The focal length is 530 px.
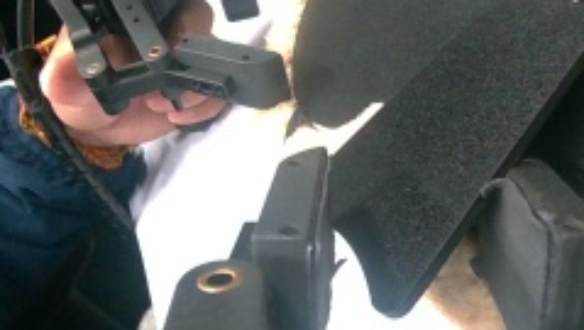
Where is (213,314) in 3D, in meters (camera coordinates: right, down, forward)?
(-0.009, 0.017, 0.064)

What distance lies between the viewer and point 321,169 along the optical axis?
3.73 inches

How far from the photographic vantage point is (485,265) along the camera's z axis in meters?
0.095

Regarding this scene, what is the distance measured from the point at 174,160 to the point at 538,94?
10.82 inches

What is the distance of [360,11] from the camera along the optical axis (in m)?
0.232

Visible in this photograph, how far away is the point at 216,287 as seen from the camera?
2.73 inches

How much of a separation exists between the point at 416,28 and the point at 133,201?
0.248 meters

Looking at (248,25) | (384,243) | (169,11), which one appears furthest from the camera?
(248,25)

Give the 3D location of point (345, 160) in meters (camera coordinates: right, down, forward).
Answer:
(0.015, -0.001, 0.142)

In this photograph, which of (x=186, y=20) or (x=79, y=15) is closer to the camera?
(x=79, y=15)

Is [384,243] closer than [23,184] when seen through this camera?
Yes

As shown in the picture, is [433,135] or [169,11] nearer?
[433,135]

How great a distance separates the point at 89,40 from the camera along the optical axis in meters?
0.239

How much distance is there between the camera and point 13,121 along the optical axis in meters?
0.338

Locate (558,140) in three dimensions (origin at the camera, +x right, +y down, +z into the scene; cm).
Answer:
(6.0, -0.6, 11.3)

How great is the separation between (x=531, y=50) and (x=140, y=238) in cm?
27.7

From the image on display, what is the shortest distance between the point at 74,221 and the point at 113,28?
16.4 cm

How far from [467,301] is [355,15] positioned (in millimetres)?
150

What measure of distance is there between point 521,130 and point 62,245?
34.9 centimetres

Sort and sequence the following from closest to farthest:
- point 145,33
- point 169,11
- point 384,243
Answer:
point 384,243, point 145,33, point 169,11

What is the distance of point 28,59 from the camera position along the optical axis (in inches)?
12.20

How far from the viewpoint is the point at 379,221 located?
0.107 m

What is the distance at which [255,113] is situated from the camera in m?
0.279
